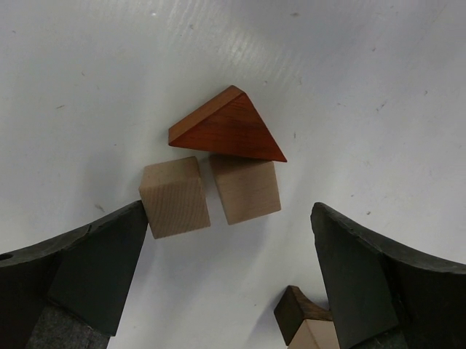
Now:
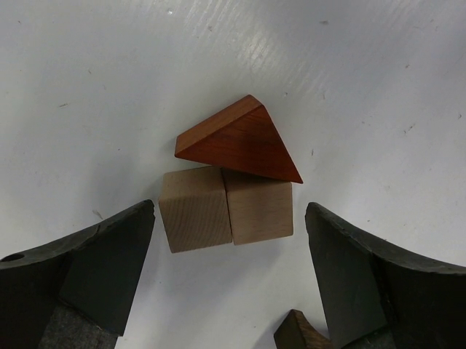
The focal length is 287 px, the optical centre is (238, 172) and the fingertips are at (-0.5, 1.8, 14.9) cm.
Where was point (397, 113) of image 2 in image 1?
[369, 93]
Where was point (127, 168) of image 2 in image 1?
[124, 161]
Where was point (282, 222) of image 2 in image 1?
[270, 199]
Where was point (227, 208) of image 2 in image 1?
[218, 191]
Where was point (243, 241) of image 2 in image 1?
[236, 220]
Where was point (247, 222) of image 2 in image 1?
[237, 202]
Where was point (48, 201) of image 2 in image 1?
[51, 199]
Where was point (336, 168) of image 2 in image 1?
[318, 147]
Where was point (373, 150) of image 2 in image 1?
[350, 128]
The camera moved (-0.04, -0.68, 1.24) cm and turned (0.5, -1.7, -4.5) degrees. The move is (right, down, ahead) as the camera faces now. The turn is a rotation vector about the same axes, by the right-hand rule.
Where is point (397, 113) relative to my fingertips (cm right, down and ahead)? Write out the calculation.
Same point in image 1: (369, 93)
Lens distortion: small
Corrected for the turn = (369, 93) rotated by (-0.5, 1.7, 4.5) degrees = (385, 106)
Shift in x = 385 − 397 = -12 px
Pixels from centre = 385 − 238 = 147 px
Depth = (focal length × move right − pixels from centre × move ahead) / shift = (287 × (-0.04) − 147 × 1.24) / (-12) = (-11.48 − 182.28) / (-12) = -193.76 / (-12) = 16.1 cm
Right of the camera = (x − centre x) × depth / focal length = (397 − 238) × 16.1 / 287 = 8.9 cm
Down from the camera = (y − centre y) × depth / focal length = (113 − 172) × 16.1 / 287 = -3.3 cm
Offset = (right, down, depth) − fingertips = (8.9, -3.3, 16.1) − (-0.5, 1.8, 14.9) = (9.4, -5.1, 1.2) cm
Between the fingers? no
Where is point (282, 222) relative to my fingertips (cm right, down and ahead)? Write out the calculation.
Same point in image 1: (270, 199)
Lens distortion: small
Corrected for the turn = (270, 199) rotated by (-0.5, 1.7, 4.5) degrees = (276, 204)
Shift in y = 204 − 222 = -18 px
Pixels from centre = 204 − 172 = 32 px
Depth = (focal length × move down − pixels from centre × move ahead) / shift = (287 × (-0.68) − 32 × 1.24) / (-18) = (-195.16 − 39.68) / (-18) = -234.84 / (-18) = 13.0 cm
Right of the camera = (x − centre x) × depth / focal length = (282 − 238) × 13.0 / 287 = 2.0 cm
Down from the camera = (y − centre y) × depth / focal length = (222 − 172) × 13.0 / 287 = 2.3 cm
Offset = (right, down, depth) − fingertips = (2.0, 2.3, 13.0) − (-0.5, 1.8, 14.9) = (2.5, 0.5, -1.9) cm
Between the fingers? maybe
